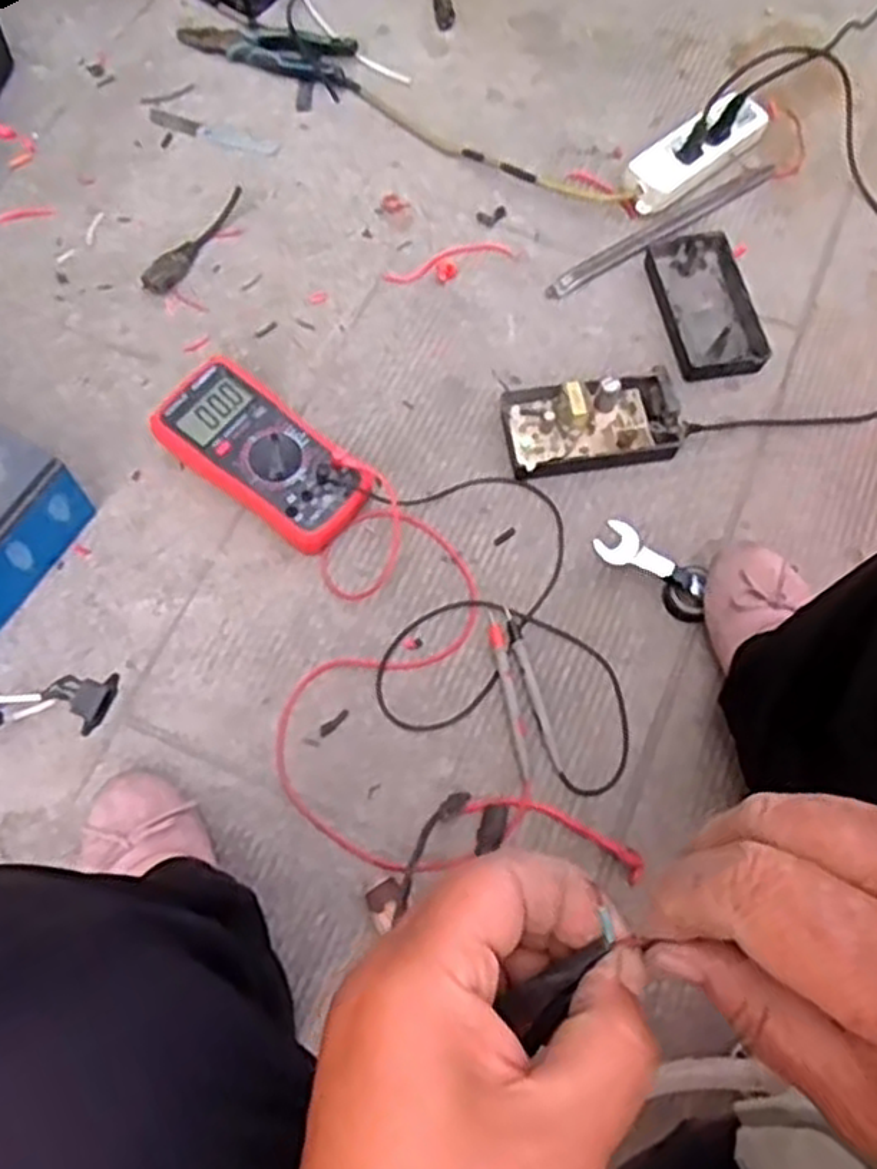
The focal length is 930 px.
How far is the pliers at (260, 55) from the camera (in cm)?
100.8
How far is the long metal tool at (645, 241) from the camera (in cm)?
93.9
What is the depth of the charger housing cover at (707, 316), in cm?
88.8
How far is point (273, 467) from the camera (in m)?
0.783
